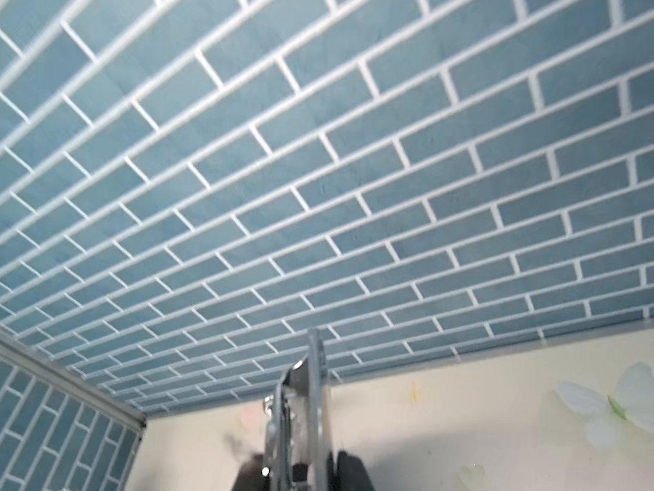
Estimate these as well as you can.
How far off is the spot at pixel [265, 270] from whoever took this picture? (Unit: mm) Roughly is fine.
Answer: 565 millimeters
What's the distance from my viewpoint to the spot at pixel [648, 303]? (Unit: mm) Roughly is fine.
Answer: 529 millimeters
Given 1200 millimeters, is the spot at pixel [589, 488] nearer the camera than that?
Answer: yes
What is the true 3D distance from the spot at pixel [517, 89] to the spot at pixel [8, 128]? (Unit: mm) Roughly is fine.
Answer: 531 millimeters
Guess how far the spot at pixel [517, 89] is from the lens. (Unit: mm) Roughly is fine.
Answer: 372 millimeters
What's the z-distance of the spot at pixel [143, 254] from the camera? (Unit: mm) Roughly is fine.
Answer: 561 millimeters
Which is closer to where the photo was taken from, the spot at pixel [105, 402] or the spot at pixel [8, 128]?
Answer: the spot at pixel [8, 128]
